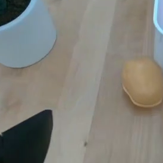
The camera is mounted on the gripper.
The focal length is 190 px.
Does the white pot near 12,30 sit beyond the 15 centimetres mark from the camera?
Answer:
yep
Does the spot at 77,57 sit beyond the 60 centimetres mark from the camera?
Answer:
nope
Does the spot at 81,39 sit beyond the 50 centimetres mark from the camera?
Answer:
nope
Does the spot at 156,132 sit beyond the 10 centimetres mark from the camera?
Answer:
yep
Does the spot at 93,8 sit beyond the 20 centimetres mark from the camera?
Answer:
yep
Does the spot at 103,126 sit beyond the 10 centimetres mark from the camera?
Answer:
yep
